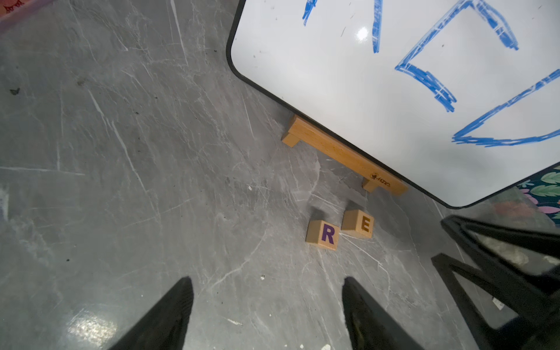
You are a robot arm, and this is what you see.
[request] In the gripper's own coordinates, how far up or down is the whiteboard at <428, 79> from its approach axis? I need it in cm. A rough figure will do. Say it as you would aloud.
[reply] Up by eight centimetres.
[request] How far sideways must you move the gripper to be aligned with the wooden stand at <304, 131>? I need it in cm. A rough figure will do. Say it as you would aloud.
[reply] Right by four centimetres.
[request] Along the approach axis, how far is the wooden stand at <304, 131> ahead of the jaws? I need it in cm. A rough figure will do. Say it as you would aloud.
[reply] Eighteen centimetres.
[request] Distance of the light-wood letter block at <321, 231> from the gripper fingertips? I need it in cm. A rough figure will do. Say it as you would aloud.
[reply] Seventeen centimetres.
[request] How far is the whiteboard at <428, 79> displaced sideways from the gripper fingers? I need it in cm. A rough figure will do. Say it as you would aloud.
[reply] Right by seventeen centimetres.
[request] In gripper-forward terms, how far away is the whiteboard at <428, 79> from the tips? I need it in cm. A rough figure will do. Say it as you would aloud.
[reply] Sixteen centimetres.
